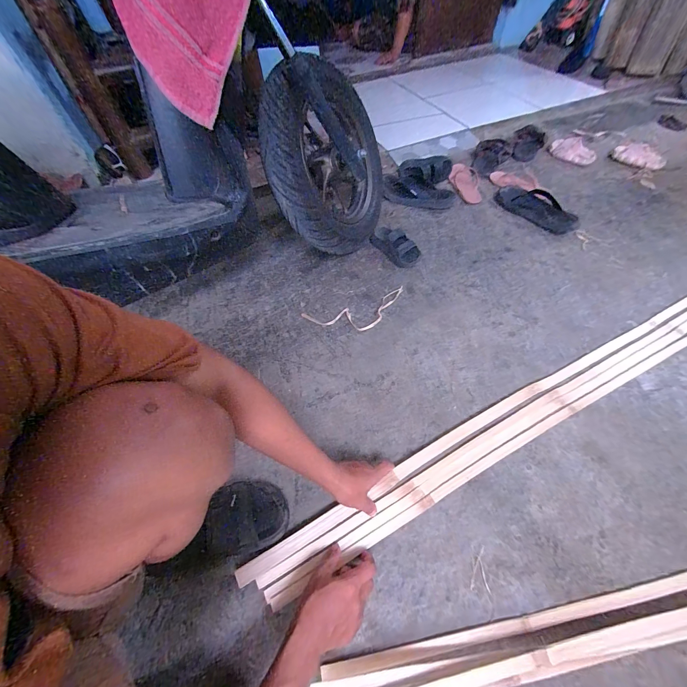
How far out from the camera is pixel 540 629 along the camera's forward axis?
1.496ft

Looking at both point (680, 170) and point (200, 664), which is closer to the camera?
point (200, 664)

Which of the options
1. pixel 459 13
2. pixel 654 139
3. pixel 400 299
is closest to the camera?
pixel 400 299

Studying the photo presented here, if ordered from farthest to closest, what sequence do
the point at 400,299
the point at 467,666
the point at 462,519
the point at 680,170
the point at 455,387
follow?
the point at 680,170 > the point at 400,299 > the point at 455,387 > the point at 462,519 > the point at 467,666

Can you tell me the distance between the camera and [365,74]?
172.2 cm

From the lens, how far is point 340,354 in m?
0.77

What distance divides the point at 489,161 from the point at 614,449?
44.19 inches

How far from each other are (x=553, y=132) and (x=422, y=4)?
1211 mm

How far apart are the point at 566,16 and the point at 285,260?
93.22 inches

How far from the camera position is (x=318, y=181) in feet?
2.75

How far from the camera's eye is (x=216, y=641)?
0.46 metres

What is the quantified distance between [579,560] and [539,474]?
0.14 metres

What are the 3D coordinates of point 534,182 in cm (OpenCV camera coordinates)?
(73.9, -62.3, 116.3)

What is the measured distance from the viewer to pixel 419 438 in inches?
25.05

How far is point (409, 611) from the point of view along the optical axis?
1.569 feet

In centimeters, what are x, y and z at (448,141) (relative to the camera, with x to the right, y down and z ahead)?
(44.0, -84.6, 125.5)

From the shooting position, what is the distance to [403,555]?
1.706 feet

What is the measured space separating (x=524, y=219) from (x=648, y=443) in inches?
30.59

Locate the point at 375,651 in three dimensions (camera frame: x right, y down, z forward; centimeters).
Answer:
(4.8, 46.2, 45.0)

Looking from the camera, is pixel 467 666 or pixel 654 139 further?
pixel 654 139

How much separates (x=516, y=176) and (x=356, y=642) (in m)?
1.48

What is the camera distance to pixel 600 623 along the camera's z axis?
0.45 metres
